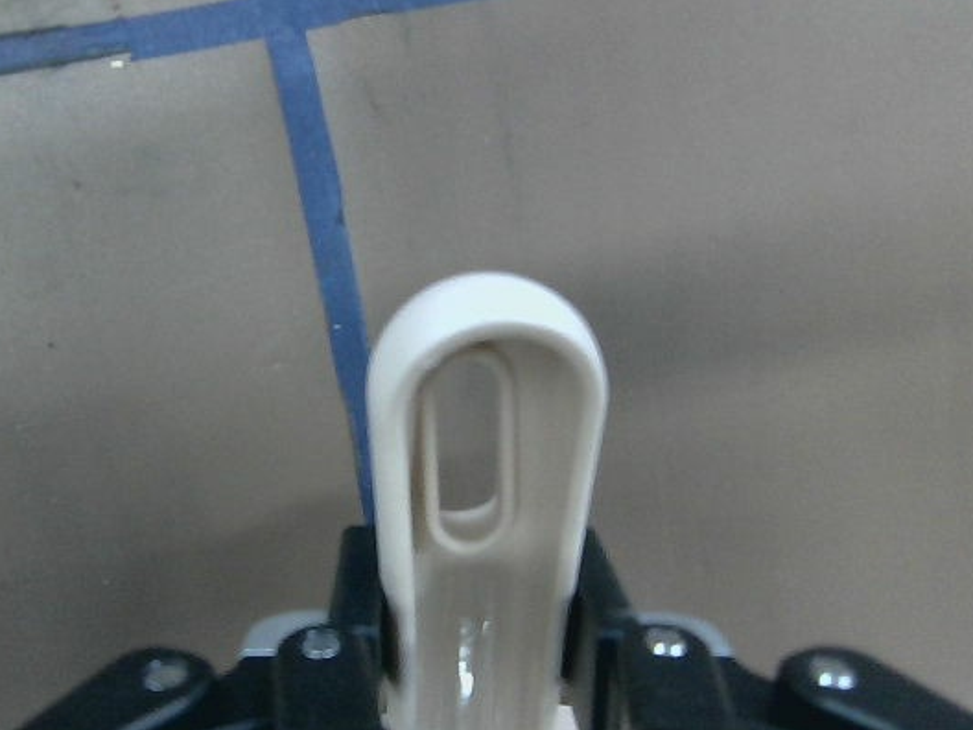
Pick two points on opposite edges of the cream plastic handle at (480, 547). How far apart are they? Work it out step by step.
Real span ≈ 3.2 cm
Edge pixels: (378, 547), (581, 547)
Apparent span = 581 − 378 = 203 px
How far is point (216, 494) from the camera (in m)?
0.225
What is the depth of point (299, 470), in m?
0.226
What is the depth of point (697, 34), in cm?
21.7
